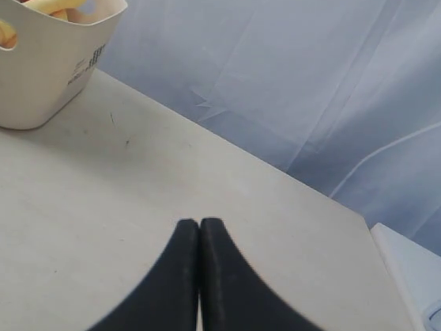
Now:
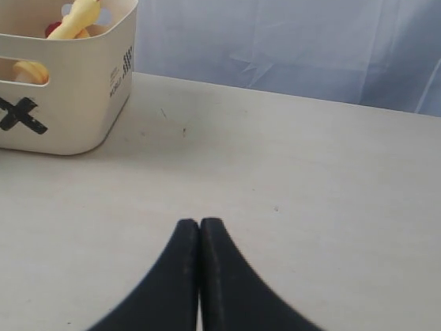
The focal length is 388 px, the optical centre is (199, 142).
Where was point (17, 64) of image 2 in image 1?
out of view
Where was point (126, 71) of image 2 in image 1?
[90, 65]
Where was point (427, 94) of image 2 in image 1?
[344, 185]
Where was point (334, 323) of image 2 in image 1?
out of view
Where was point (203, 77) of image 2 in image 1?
[158, 97]
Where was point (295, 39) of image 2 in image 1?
[253, 95]
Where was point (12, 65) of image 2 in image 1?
out of view
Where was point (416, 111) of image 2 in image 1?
[330, 196]
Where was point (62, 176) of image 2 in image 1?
out of view
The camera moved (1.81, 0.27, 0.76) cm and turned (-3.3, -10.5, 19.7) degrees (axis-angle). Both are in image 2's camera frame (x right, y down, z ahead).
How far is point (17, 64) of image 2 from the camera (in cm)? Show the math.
Same point in image 1: out of view, so can't triangulate
Estimated depth: about 47.8 cm
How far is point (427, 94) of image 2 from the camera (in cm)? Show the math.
Same point in image 1: (344, 185)
Lens distortion: small
Without the rotation = (344, 185) rotated by (3.3, 10.5, -19.7) degrees = (433, 97)
Disparity in x = 433 - 427 = 6 px, too small to triangulate
Estimated depth: about 77.3 cm
